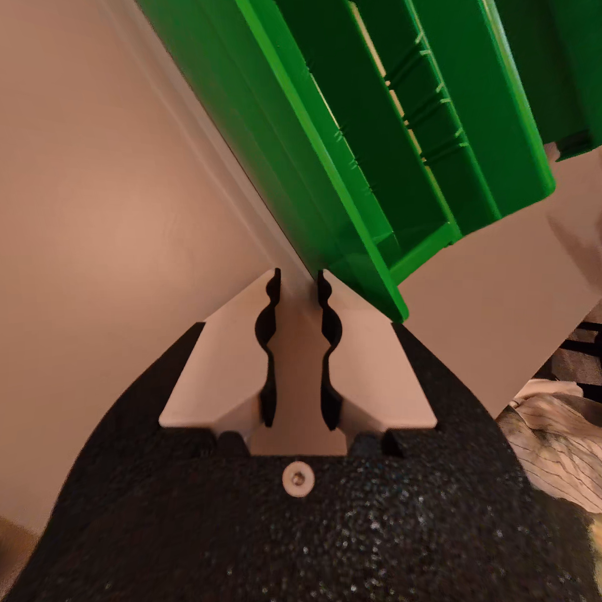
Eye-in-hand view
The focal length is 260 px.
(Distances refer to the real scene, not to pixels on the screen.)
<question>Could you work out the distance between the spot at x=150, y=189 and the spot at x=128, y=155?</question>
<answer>Estimated: 0.021 m.</answer>
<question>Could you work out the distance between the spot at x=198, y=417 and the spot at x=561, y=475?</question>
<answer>Estimated: 0.385 m.</answer>
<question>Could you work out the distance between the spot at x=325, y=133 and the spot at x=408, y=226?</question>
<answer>Estimated: 0.087 m.</answer>
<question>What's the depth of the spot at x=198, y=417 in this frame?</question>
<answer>The depth is 0.065 m.</answer>
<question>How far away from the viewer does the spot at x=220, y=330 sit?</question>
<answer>It's roughly 0.092 m from the lens.</answer>
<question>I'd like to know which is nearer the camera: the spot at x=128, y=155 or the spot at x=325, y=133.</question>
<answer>The spot at x=128, y=155 is closer to the camera.</answer>
